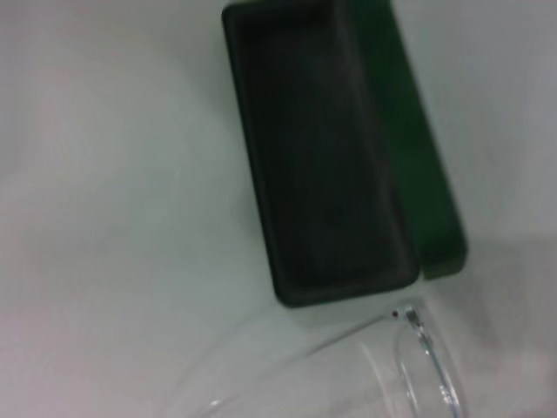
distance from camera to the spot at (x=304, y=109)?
283 millimetres
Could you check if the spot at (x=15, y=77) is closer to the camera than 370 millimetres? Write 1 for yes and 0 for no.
1
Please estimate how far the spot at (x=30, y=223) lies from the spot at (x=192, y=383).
113 millimetres
